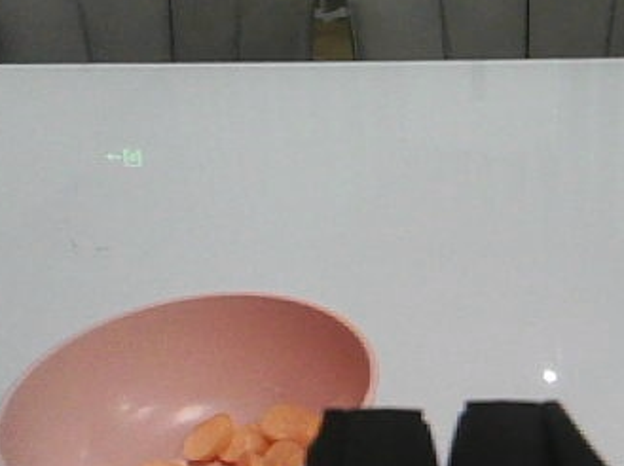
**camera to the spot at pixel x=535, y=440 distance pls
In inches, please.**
4.2 inches

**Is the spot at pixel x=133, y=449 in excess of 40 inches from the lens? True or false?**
false

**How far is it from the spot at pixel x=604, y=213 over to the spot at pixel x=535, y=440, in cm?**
48.9 centimeters

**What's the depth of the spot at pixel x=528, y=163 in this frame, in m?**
0.649 meters

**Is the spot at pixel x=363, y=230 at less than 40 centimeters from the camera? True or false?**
false

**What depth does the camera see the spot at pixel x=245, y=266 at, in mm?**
550 millimeters

